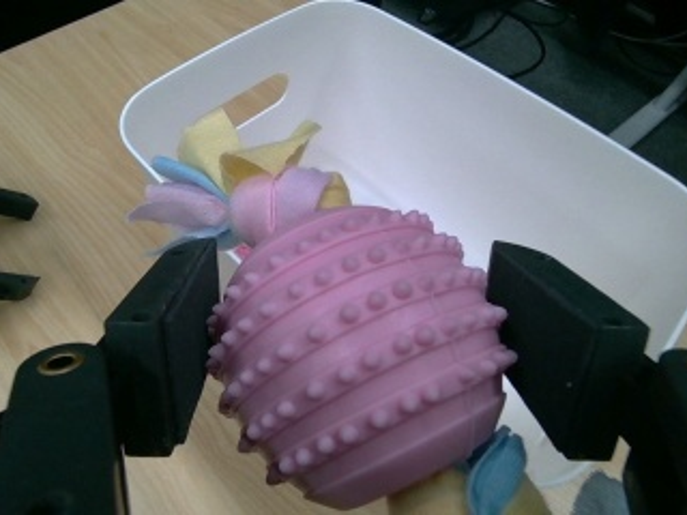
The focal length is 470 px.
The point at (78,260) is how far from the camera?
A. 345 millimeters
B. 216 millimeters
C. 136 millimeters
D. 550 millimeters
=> A. 345 millimeters
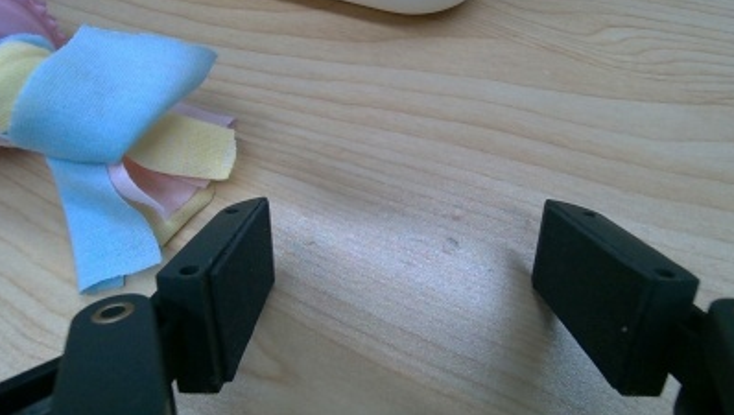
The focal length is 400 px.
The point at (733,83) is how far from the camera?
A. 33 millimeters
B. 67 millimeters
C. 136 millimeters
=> C. 136 millimeters
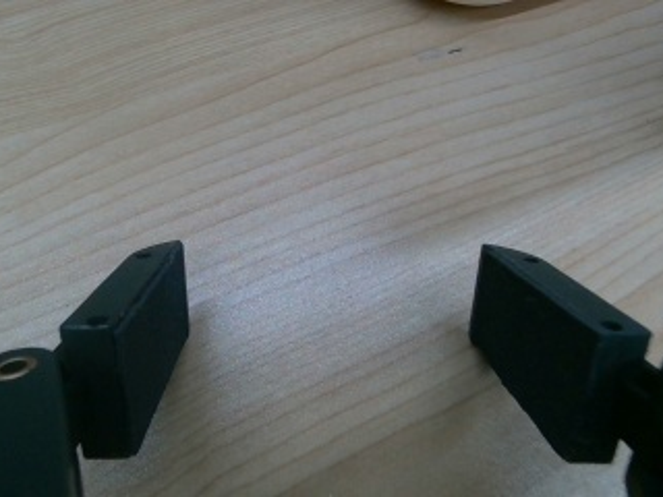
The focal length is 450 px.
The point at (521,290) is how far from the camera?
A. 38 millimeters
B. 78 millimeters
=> B. 78 millimeters
